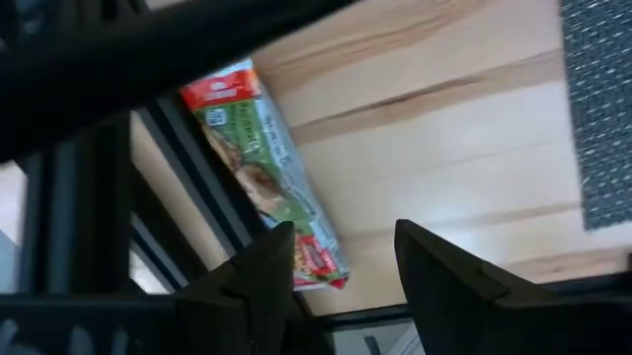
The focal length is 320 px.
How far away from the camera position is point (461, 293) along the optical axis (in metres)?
0.066

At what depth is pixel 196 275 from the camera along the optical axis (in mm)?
227

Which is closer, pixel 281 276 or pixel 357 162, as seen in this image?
pixel 281 276

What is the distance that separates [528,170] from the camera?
0.543 ft

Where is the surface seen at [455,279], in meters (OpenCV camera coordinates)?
(0.029, 0.021, 0.068)

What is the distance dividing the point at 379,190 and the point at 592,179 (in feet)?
0.359

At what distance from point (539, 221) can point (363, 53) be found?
0.139 m

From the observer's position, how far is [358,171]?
17.8 cm

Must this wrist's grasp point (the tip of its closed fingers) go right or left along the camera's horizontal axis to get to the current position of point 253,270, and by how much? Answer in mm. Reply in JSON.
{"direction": "left", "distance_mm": 24}

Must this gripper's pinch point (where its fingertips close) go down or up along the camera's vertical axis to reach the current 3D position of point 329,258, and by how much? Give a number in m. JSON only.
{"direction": "down", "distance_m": 0.030}

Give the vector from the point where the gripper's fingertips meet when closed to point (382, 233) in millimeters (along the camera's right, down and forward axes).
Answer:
(30, 14, 92)

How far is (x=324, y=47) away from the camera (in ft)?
0.475

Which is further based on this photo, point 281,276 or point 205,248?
point 205,248

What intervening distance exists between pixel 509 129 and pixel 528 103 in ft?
0.047

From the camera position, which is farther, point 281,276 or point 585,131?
point 585,131

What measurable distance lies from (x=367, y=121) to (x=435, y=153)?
0.131 feet

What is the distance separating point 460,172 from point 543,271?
9.9 cm

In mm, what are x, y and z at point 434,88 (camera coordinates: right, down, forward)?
(54, -43, 149)

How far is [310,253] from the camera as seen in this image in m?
0.200

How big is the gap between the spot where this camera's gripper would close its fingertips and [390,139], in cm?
7.4

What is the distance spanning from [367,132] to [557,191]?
0.354ft

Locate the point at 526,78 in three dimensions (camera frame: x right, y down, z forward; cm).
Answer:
(9.3, -4.6, 14.1)

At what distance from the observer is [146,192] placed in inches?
7.77

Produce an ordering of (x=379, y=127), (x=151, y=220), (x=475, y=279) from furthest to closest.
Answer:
(x=151, y=220)
(x=379, y=127)
(x=475, y=279)

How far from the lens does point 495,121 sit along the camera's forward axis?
6.06 inches

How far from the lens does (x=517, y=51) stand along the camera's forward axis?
0.446ft

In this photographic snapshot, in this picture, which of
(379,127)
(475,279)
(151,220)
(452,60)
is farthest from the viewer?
(151,220)
